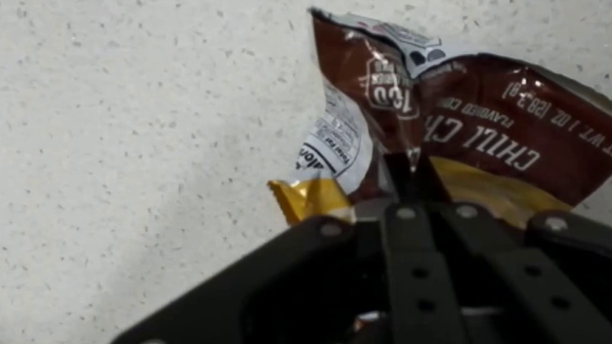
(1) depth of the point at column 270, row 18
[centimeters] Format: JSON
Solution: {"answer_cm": 21}
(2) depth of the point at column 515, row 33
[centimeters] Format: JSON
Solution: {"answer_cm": 19}
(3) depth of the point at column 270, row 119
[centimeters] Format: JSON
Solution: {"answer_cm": 23}
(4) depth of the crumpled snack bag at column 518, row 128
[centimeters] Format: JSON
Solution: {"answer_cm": 16}
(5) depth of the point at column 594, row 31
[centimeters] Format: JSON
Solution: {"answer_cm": 19}
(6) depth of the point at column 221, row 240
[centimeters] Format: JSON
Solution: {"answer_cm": 26}
